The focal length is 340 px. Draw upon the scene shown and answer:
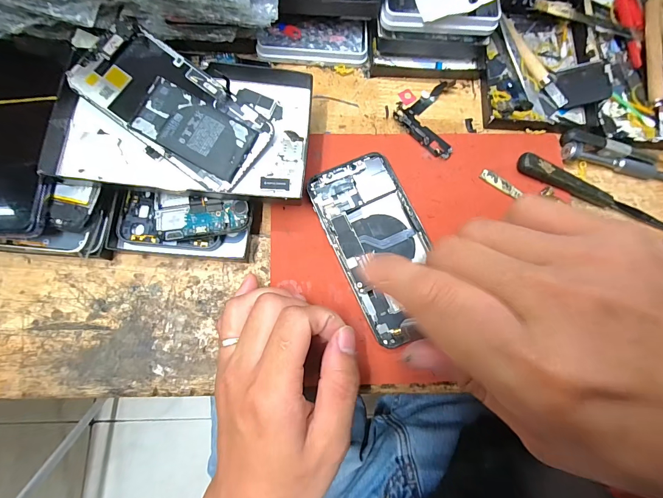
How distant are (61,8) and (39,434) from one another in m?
1.006

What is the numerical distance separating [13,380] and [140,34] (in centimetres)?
25.9

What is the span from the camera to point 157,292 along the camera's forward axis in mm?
255

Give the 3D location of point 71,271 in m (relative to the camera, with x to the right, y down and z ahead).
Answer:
(-0.195, 0.017, 0.253)

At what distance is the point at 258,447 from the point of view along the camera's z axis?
6.94 inches

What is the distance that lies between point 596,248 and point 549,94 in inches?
10.28

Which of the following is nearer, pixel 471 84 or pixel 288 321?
pixel 288 321

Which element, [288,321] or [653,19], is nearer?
[288,321]

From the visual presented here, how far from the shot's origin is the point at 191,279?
0.854ft

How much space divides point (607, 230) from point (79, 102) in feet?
1.062

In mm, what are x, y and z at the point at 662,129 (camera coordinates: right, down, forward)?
(305, -110, 312)

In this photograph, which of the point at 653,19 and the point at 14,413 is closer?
the point at 653,19

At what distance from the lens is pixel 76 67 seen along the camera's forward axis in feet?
0.789

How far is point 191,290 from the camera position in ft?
0.847

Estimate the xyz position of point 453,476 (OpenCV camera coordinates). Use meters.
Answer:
(0.120, 0.224, 0.332)

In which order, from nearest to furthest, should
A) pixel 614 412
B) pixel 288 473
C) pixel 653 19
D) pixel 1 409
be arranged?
pixel 614 412, pixel 288 473, pixel 653 19, pixel 1 409

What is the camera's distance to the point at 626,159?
0.297 m

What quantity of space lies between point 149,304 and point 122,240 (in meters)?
0.052

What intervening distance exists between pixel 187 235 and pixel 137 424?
86.6 cm

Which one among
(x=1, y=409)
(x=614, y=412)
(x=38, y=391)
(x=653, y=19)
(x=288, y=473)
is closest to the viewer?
(x=614, y=412)

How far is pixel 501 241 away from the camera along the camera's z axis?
13.7 cm

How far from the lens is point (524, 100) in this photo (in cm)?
30.6

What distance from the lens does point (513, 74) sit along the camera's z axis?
12.38 inches
